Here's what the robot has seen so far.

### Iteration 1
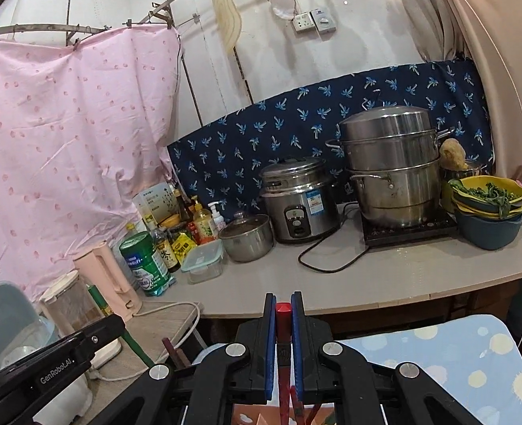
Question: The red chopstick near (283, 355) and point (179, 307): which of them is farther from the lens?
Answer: Point (179, 307).


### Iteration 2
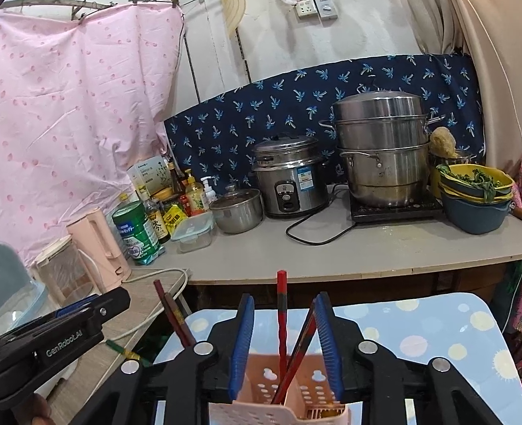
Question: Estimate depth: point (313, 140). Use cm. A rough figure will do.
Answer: About 80 centimetres.

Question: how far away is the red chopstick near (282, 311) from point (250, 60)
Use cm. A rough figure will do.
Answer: About 114 centimetres.

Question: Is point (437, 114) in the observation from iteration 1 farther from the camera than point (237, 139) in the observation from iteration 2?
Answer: Nope.

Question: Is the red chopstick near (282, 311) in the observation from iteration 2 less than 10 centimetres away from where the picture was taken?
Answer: Nope.

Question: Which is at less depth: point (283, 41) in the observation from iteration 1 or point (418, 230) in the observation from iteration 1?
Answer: Point (418, 230) in the observation from iteration 1.

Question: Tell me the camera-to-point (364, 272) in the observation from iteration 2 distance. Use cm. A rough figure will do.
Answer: About 48 centimetres.

